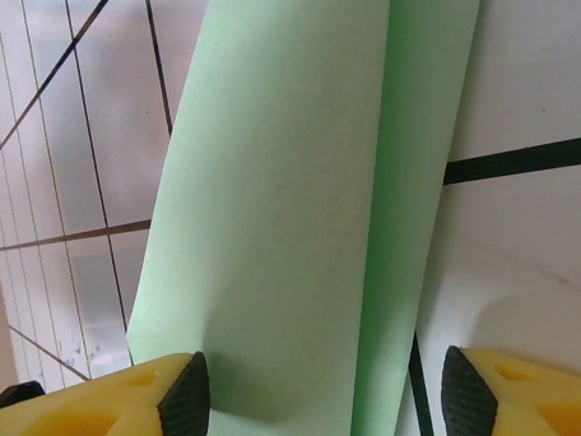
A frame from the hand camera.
Prompt: Please compare the surface at column 38, row 278 and the surface at column 275, row 137 and say which is nearer to the camera.
Response: The surface at column 275, row 137

Prompt: Is the gap between the camera and the folded paper located at column 303, row 161 smaller than 71 millimetres? Yes or no?
Response: No

Prompt: The surface at column 530, row 176 or the surface at column 42, row 149: which one is farther away from the camera?
Response: The surface at column 42, row 149

Prompt: How far is the surface at column 38, row 43 from me, looking through this camera (millimeters)?
Response: Roughly 323 millimetres

Prompt: What is the depth value of the surface at column 311, row 125 (millimeters)?
Response: Roughly 100 millimetres

Prompt: At what distance from the camera does the surface at column 289, row 41 appear (millimeters)?
Response: Roughly 101 millimetres

